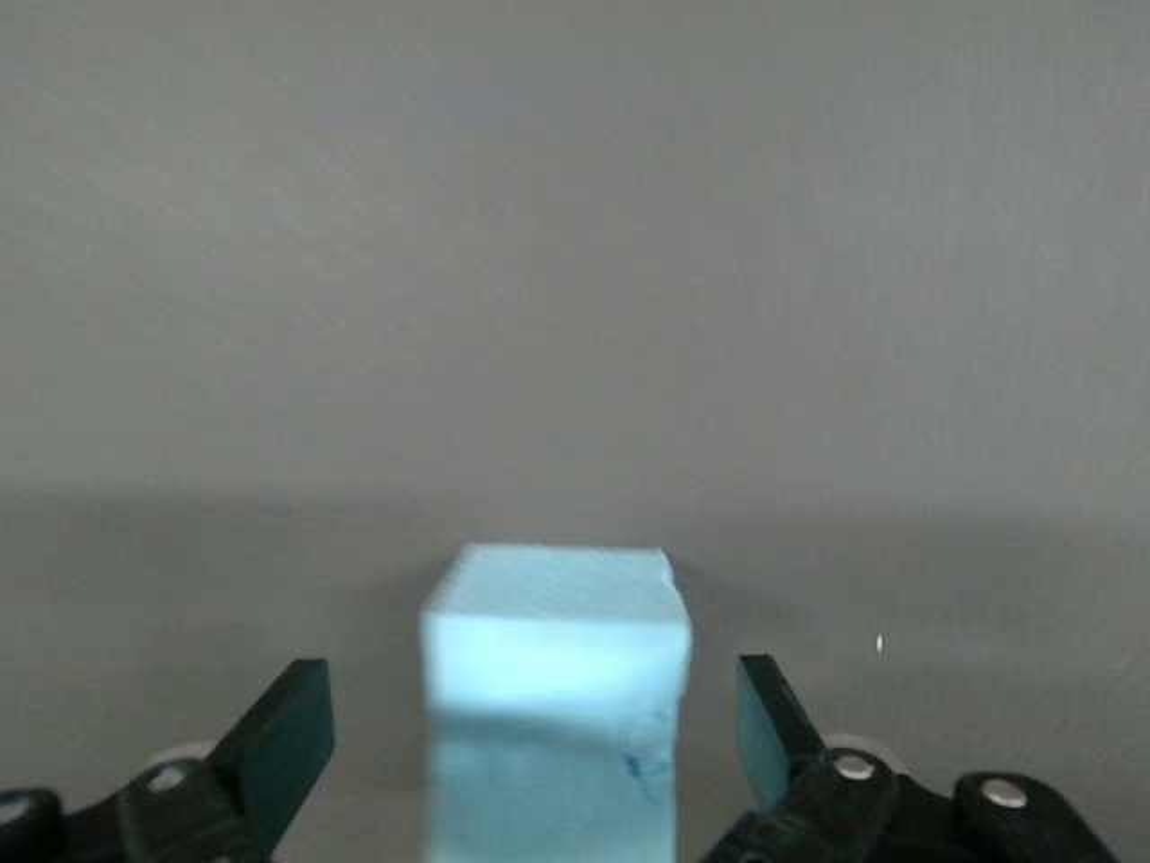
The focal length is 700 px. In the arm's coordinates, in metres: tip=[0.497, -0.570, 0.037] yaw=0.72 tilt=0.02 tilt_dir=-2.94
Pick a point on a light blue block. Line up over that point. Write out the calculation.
Light blue block: pixel (557, 648)
Spot straight below the gripper: (536, 702)
Error right in the picture ≈ 0.007 m
Error up in the picture ≈ 0.020 m
Picture right, in the arm's axes = (cos(yaw), sin(yaw)) = (cos(0.72), sin(0.72)) = (0.752, 0.659)
Picture up, in the arm's axes = (-sin(yaw), cos(yaw)) = (-0.659, 0.752)
Move = error right · picture right + error up · picture up = 0.007 · (0.752, 0.659) + 0.020 · (-0.659, 0.752) = (-0.008, 0.020) m
Target = tip + move = (0.497, -0.570) + (-0.008, 0.020) = (0.489, -0.550) m
Length of the move = √((-0.008)² + 0.020²) = 0.022 m
Already lined up (within 0.02 m)? 0.022 ≥ 0.02, so no
